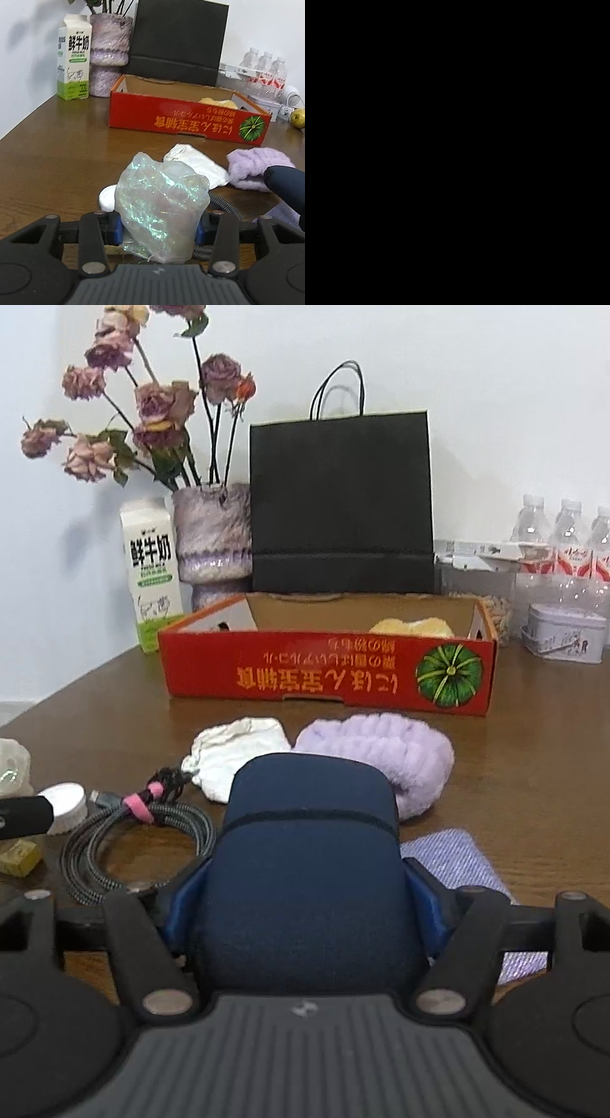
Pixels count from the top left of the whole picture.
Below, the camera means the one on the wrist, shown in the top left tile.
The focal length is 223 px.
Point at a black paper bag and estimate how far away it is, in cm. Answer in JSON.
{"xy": [178, 39], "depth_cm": 55.8}
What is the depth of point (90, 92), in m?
0.60
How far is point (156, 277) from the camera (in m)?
0.06
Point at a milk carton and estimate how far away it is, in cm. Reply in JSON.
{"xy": [72, 58], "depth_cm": 50.3}
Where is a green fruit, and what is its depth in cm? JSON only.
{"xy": [300, 117], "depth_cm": 62.7}
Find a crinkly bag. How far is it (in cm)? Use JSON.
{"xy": [160, 205], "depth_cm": 11.2}
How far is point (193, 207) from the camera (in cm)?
11.2
